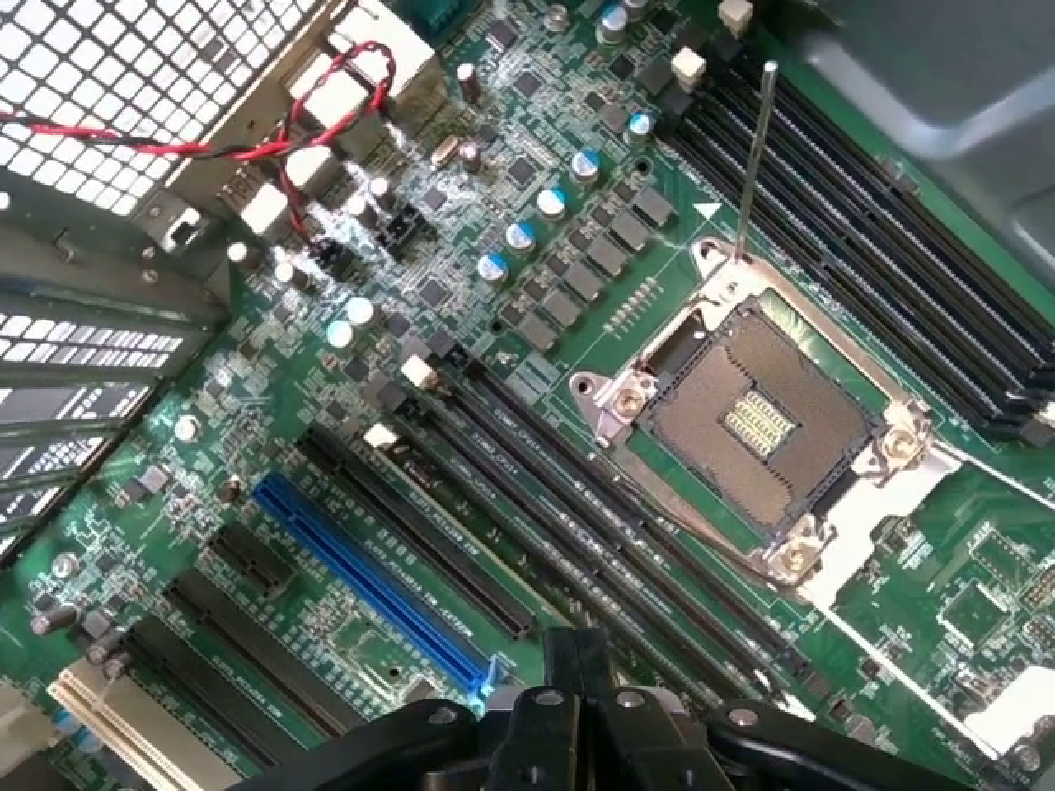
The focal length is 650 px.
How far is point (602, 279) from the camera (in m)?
0.200
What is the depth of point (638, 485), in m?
0.202
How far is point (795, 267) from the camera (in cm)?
20.0
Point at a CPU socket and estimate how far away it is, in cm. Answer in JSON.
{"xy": [767, 412], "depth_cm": 20.1}
